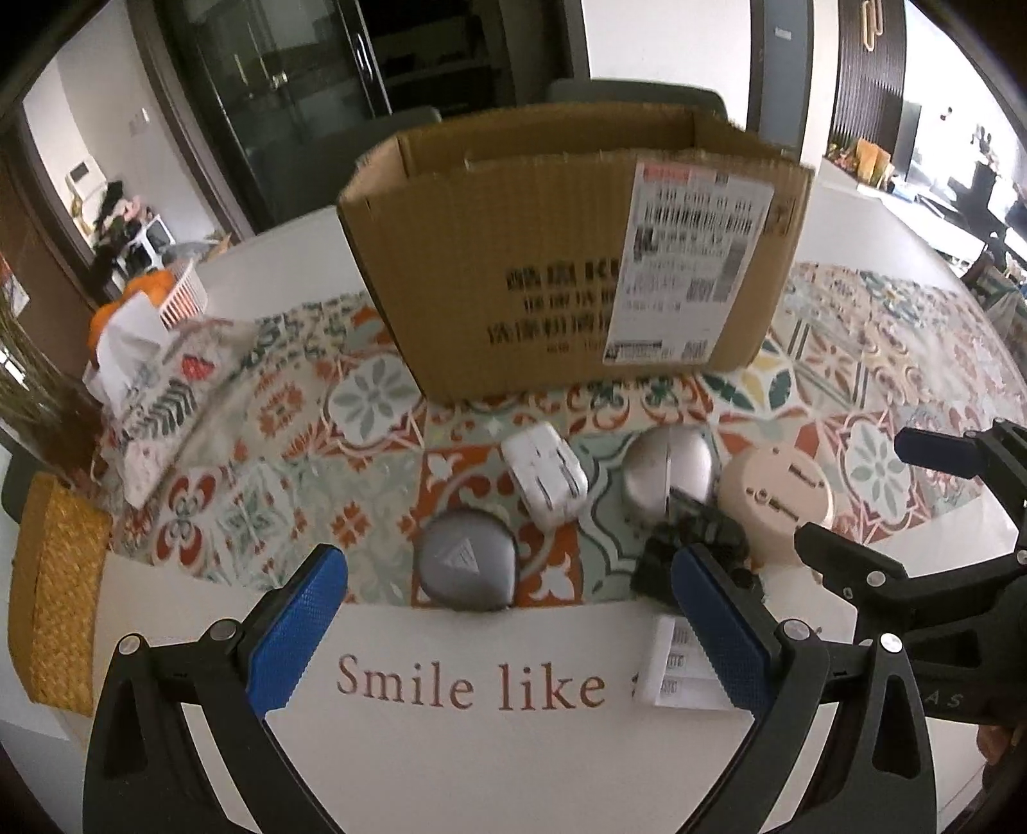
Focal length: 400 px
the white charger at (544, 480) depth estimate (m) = 0.183
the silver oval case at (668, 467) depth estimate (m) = 0.193
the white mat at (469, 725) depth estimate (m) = 0.164
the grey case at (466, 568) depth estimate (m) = 0.183
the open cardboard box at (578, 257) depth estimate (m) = 0.172
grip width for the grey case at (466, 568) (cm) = 5.1
